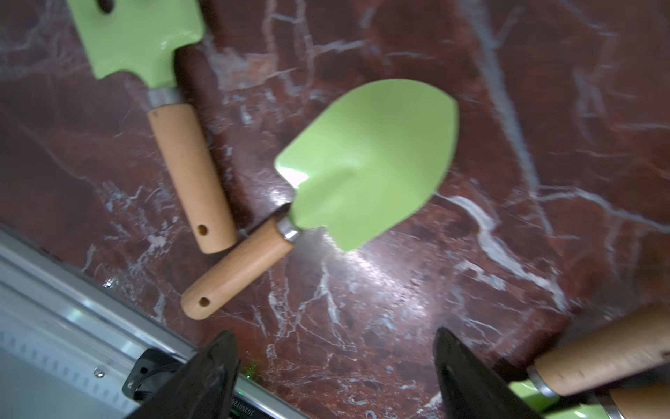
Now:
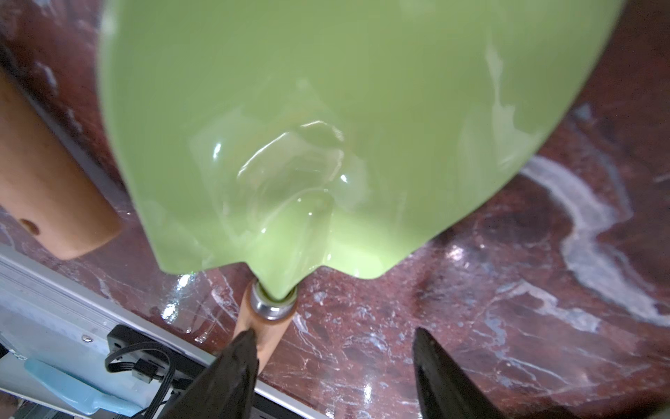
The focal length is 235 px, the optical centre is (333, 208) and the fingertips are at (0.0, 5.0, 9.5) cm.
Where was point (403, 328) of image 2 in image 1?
[406, 306]
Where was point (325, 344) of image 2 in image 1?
[349, 333]
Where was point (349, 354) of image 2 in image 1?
[366, 339]
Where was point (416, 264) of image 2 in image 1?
[414, 255]
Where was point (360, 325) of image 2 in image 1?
[377, 308]
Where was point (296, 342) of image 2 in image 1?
[326, 335]
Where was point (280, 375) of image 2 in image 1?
[301, 382]
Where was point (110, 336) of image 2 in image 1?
[141, 359]
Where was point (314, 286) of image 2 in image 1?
[351, 278]
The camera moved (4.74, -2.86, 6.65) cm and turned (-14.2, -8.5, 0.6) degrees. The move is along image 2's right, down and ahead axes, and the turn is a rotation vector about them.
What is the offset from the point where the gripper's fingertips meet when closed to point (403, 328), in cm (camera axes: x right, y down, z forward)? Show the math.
In image 1: (406, 306)
Lens distortion: small
Corrected for the turn = (406, 306) rotated by (14.2, 8.5, -0.6) degrees = (441, 245)
Disparity in y = 245 - 328 = -83 px
Pixels from centre = 245 - 208 = 37 px
Depth = (focal length * move down - pixels from centre * move ahead) / disparity = (235 * (-2.86) - 37 * 6.65) / (-83) = (-672.1 - 246.05) / (-83) = -918.15 / (-83) = 11.1 cm
Right of the camera ≈ 3.3 cm
Down from the camera ≈ 5.3 cm
From the fingertips = (right, down, depth) - fingertips = (3.3, 5.3, 11.1) - (0.0, 5.0, 9.5) = (3.3, 0.3, 1.6) cm
Between the fingers? maybe
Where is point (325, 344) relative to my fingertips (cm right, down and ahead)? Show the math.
In image 1: (349, 333)
Lens distortion: small
Corrected for the turn = (349, 333) rotated by (14.2, 8.5, -0.6) degrees = (383, 267)
Disparity in y = 267 - 344 = -77 px
Pixels from centre = 267 - 208 = 59 px
Depth = (focal length * move down - pixels from centre * move ahead) / disparity = (235 * (-2.86) - 59 * 6.65) / (-77) = (-672.1 - 392.35) / (-77) = -1064.45 / (-77) = 13.8 cm
Right of the camera ≈ -0.5 cm
Down from the camera ≈ 7.5 cm
From the fingertips = (right, down, depth) - fingertips = (-0.5, 7.5, 13.8) - (0.0, 5.0, 9.5) = (-0.5, 2.5, 4.3) cm
Between the fingers? no
